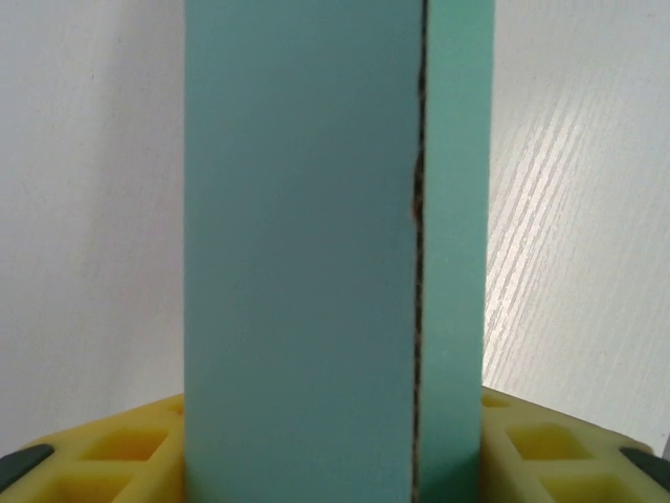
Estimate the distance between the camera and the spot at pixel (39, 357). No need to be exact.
Depth: 166 mm.

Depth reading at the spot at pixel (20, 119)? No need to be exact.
About 161 mm.

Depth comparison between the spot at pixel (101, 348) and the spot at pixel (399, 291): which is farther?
The spot at pixel (101, 348) is the farther one.

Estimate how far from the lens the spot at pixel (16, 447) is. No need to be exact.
It's about 169 mm away.

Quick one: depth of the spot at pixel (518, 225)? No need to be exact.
164 mm, roughly.

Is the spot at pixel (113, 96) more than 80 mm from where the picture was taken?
yes

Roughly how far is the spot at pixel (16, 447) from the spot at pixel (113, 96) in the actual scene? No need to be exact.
Straight line: 149 mm.

